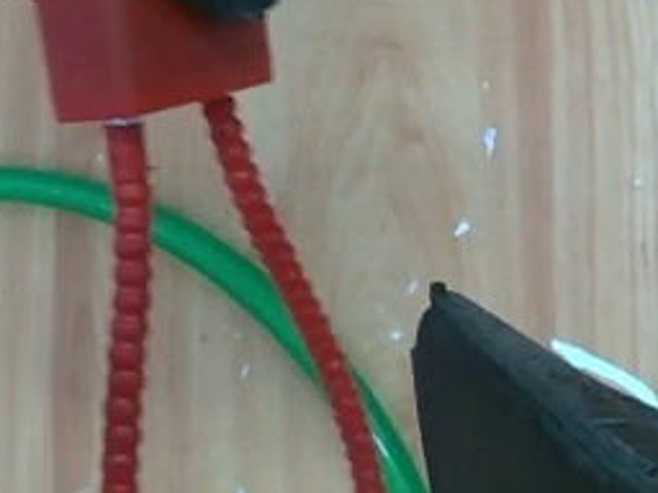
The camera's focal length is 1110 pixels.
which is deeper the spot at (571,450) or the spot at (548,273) the spot at (548,273)
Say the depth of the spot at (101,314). 0.341 meters
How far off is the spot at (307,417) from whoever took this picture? 0.323 meters
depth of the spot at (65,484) 0.337 meters
